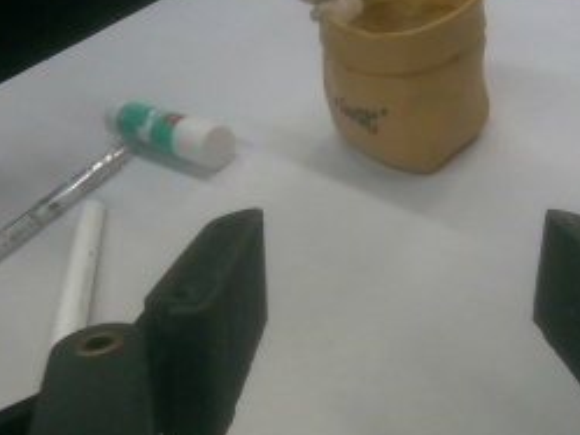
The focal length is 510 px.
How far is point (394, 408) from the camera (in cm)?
17.5
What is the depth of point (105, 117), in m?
0.326
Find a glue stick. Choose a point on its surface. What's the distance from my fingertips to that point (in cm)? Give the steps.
Where the fingertips would meet: pixel (395, 239), depth ≈ 11.2 cm
Glue stick: pixel (196, 140), depth ≈ 28.0 cm
Forward = object depth - fingertip depth = 28.0 - 11.2 = 16.8 cm
Right of the fingertips ≈ -9.7 cm
Down from the fingertips ≈ -4.5 cm
Total distance = √(forward² + right² + down²) = √(16.8² + (-9.7)² + (-4.5)²) = 19.9 cm
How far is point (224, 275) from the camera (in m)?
0.077
